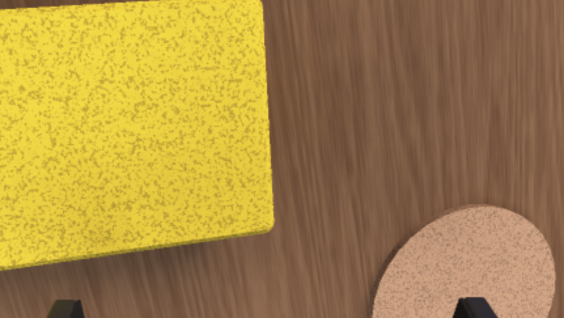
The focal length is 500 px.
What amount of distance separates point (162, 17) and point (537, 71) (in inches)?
6.34

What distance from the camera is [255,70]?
0.489 feet

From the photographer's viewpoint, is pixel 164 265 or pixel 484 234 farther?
pixel 484 234

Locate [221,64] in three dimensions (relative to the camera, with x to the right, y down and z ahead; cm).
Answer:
(-1.8, -2.7, 14.6)

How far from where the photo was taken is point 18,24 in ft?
0.420

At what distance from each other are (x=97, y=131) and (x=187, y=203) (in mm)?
34

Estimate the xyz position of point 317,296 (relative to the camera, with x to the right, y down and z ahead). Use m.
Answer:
(0.015, 0.059, 0.215)

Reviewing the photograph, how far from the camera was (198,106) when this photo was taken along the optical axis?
14.6 cm

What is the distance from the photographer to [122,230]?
0.484 feet

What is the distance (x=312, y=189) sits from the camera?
0.203 metres

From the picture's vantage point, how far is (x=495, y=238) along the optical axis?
0.750ft

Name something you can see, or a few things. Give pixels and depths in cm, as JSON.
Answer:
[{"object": "sponge", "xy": [59, 130], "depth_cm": 13.6}, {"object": "coaster", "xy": [449, 271], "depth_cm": 22.6}]

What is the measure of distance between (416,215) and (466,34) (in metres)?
0.076

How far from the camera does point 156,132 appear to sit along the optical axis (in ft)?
0.474

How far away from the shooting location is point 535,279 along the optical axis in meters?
0.240

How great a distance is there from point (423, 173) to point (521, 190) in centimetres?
5.0
